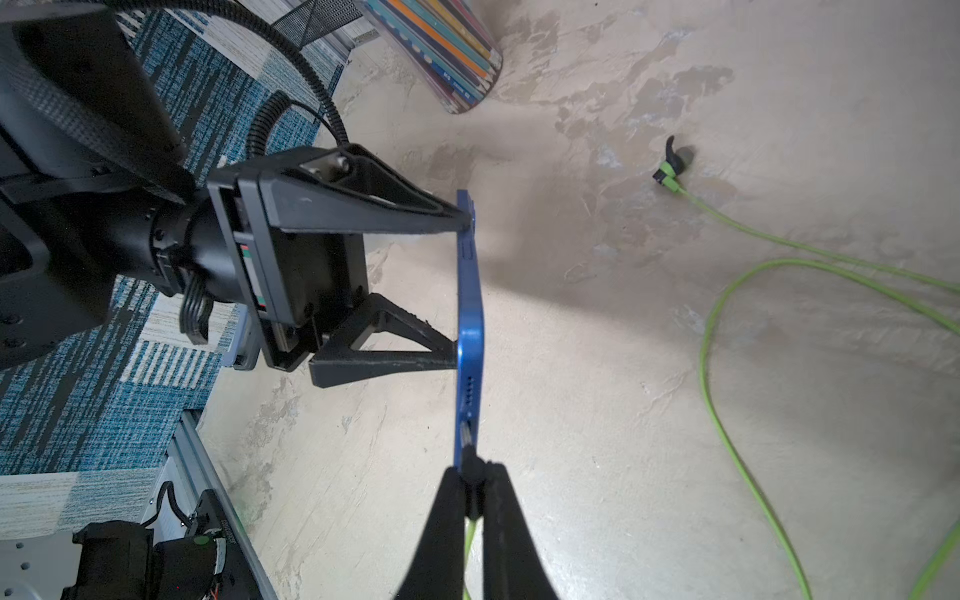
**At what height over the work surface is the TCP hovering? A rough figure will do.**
The drop is 0.15 m.

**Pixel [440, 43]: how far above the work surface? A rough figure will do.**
Its height is 0.07 m.

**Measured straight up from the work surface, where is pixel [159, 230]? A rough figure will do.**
It's 0.21 m up.

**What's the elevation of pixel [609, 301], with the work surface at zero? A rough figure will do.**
It's 0.00 m up.

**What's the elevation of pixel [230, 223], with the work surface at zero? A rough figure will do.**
Its height is 0.19 m.

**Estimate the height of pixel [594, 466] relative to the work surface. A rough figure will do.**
It's 0.00 m up.

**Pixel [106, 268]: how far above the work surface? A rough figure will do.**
Its height is 0.22 m.

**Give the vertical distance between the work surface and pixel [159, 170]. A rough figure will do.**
Its height is 0.22 m.

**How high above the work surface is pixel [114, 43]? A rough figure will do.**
Its height is 0.25 m.

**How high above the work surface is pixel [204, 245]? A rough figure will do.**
It's 0.19 m up.

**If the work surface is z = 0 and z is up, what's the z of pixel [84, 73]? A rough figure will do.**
It's 0.25 m up.

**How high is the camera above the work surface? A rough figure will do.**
The camera is at 0.24 m.

